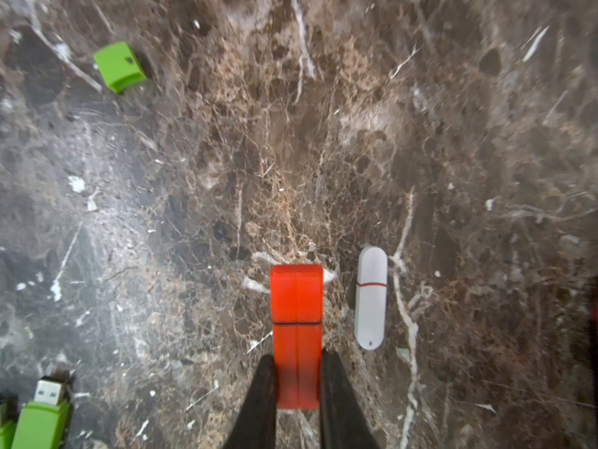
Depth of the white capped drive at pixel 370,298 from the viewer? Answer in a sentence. It's about 6.1 inches away.
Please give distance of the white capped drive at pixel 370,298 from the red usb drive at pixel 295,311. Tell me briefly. About 3.5 inches.
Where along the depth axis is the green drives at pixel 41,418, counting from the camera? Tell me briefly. Roughly 5.4 inches from the viewpoint.
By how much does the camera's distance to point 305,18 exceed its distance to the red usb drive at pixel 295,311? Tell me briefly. Looks like 2.6 inches.
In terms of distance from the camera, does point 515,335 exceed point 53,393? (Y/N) Y
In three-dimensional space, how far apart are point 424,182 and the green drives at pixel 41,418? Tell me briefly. About 10.0 inches.
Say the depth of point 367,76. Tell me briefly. About 6.0 inches.
